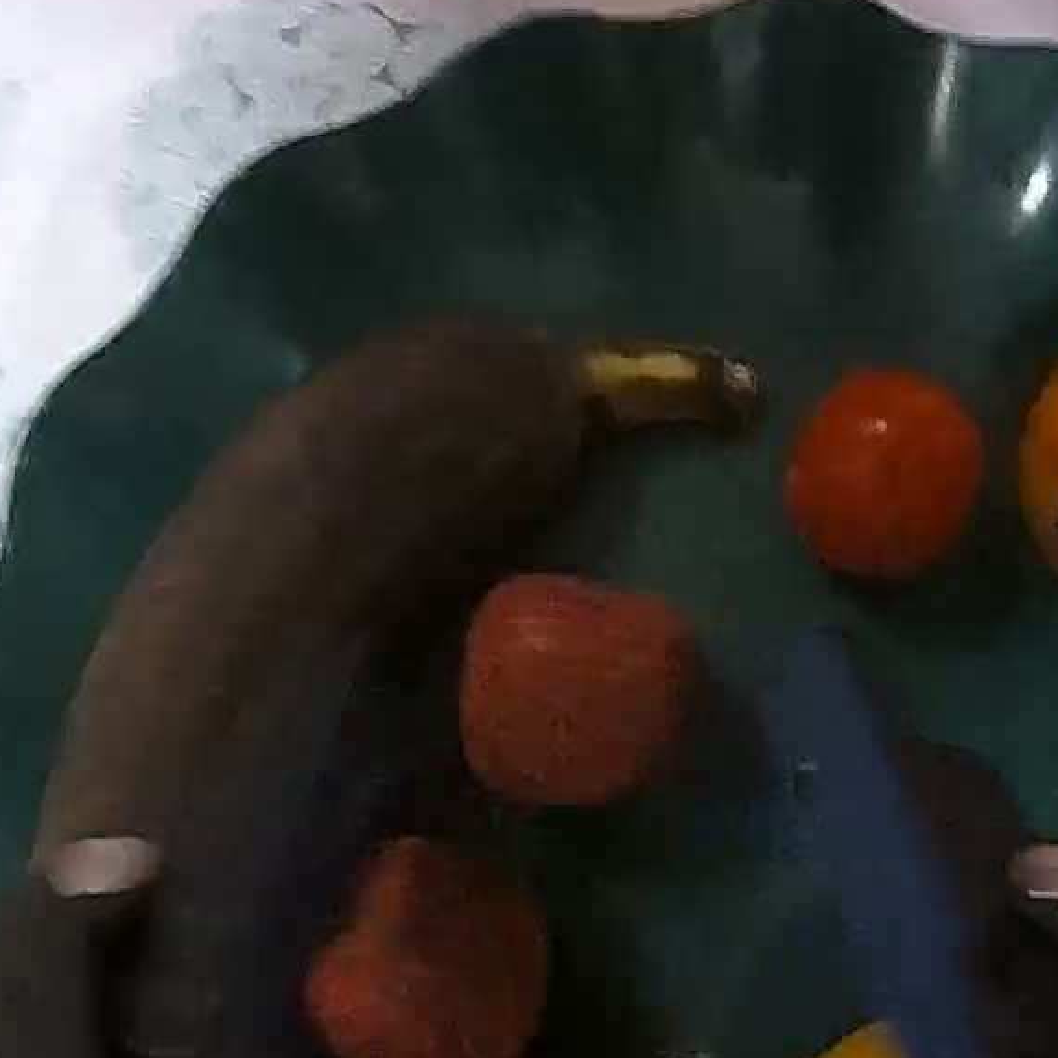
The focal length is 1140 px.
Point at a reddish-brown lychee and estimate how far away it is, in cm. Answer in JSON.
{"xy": [577, 688], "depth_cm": 12.8}
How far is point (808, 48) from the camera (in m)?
0.17
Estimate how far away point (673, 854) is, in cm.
14.7
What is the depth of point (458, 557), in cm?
14.2
